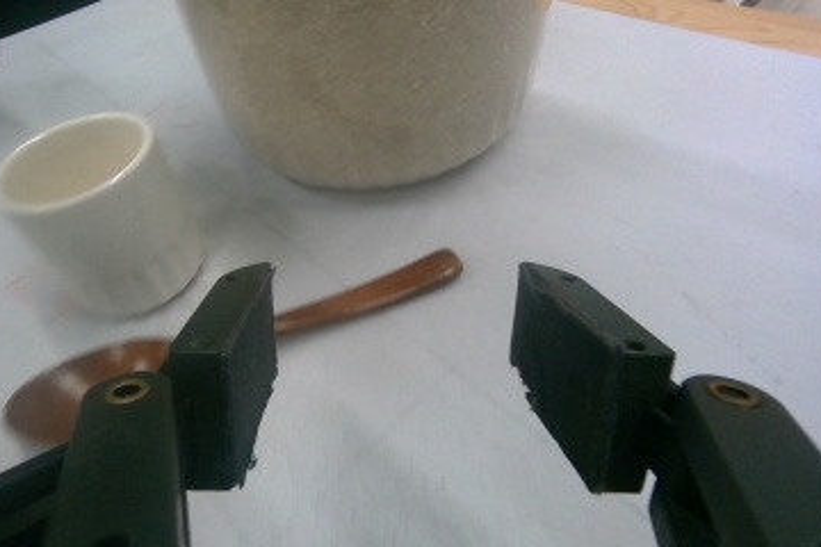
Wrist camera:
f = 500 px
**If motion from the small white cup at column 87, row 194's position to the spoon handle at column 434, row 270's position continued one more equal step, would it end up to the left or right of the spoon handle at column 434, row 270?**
right

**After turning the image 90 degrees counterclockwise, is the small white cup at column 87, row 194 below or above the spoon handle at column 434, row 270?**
below

